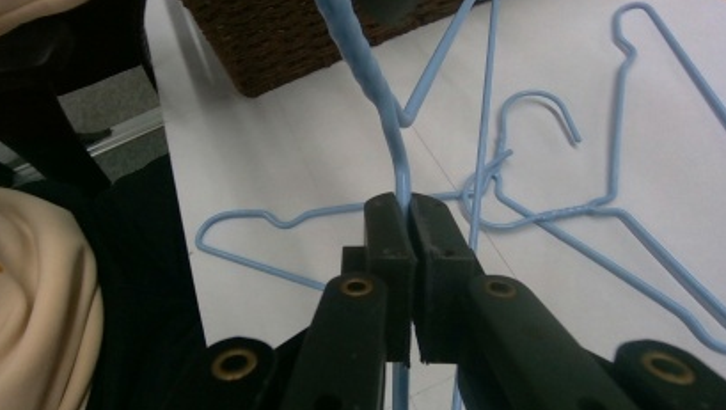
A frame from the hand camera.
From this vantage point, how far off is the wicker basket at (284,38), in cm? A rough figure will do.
It's roughly 33 cm from the lens.
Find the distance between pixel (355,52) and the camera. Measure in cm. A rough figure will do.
Roughly 8 cm from the viewpoint.
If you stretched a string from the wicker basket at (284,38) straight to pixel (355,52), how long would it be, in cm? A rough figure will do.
Around 27 cm.
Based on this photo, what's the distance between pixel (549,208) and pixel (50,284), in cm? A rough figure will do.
Approximately 40 cm.
